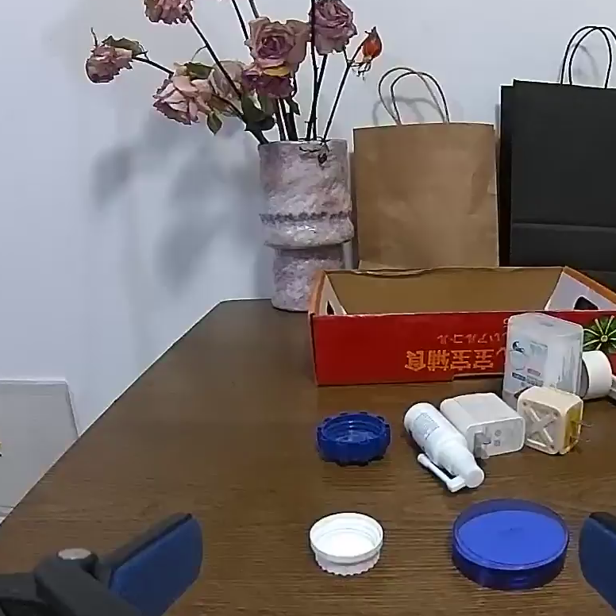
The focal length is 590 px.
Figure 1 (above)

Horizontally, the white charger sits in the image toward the right.
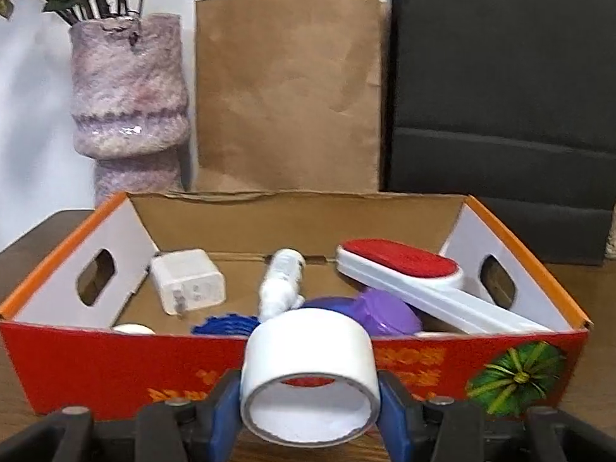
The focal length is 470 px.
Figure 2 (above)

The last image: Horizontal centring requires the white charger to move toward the right.
